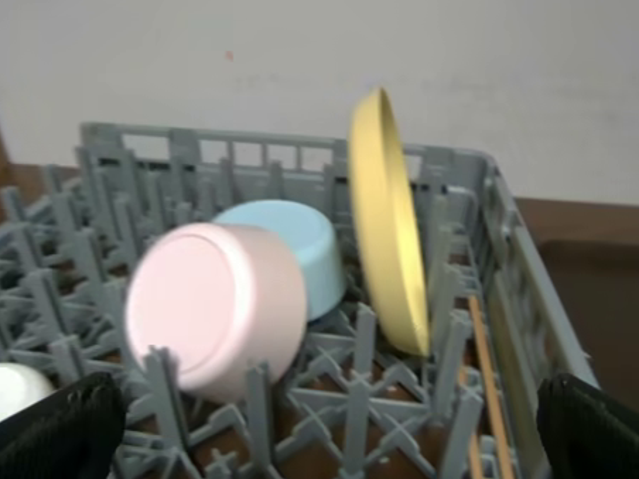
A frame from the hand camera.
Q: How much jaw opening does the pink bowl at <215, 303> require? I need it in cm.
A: Around 11.2 cm.
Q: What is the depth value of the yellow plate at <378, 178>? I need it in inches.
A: Around 9.5 in.
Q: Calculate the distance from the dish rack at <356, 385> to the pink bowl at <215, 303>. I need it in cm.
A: Around 9.2 cm.
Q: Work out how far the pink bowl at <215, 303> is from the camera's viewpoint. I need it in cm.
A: Around 26.2 cm.
